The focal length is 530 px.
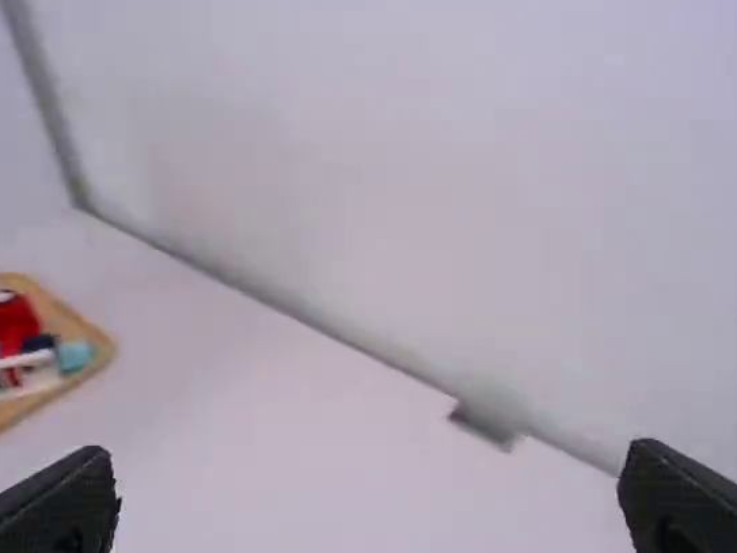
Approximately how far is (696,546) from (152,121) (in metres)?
0.721

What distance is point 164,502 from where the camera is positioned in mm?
439

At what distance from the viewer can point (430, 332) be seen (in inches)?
21.53

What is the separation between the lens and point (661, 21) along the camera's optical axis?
31.3cm

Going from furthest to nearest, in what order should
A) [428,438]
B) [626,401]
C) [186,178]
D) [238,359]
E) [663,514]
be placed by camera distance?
[186,178]
[238,359]
[428,438]
[626,401]
[663,514]

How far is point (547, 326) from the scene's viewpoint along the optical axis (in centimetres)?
45.8

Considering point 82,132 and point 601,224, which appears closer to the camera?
point 601,224

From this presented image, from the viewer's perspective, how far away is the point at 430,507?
435 mm

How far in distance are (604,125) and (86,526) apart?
36.9cm

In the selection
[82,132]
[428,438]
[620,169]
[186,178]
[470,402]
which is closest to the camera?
[620,169]

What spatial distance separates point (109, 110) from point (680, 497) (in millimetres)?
807

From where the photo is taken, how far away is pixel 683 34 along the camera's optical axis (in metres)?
0.309

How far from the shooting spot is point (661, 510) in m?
0.082

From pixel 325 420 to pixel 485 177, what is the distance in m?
0.269

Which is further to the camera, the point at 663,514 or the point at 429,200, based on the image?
the point at 429,200

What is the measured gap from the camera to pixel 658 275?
380mm

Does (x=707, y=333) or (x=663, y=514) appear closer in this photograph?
(x=663, y=514)

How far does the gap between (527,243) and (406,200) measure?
0.118 metres

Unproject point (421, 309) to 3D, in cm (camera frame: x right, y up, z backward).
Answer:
(5.4, -3.3, -54.0)

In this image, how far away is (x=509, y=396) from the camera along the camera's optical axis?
52.1 cm

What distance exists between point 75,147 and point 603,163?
79.1 cm

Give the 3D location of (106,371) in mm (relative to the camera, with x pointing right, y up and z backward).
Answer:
(-280, -102, -566)

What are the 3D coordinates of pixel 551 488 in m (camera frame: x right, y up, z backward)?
(0.156, -0.180, -0.450)
